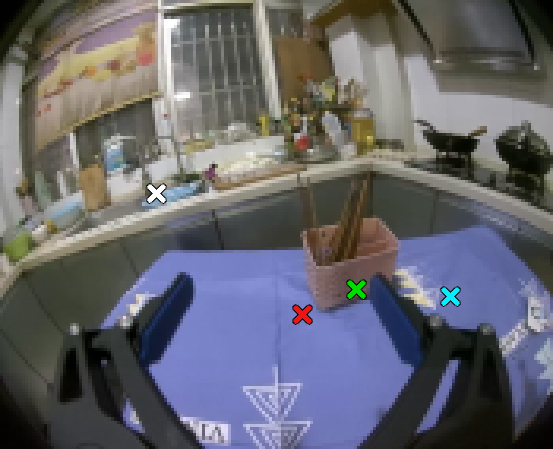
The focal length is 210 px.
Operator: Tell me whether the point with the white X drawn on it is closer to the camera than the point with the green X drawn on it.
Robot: No
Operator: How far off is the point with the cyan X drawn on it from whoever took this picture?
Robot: 295 mm
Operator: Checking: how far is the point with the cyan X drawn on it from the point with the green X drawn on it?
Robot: 206 mm
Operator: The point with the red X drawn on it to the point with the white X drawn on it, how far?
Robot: 874 mm
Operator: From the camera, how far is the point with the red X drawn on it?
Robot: 345 mm
